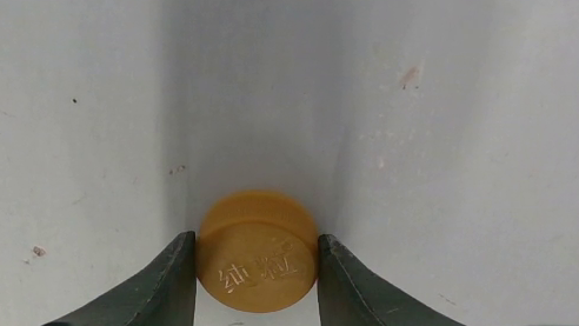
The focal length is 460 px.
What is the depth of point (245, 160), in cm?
14.2
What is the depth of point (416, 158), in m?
0.139
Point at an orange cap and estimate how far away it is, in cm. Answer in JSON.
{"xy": [258, 235], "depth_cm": 13.5}
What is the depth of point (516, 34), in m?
0.124
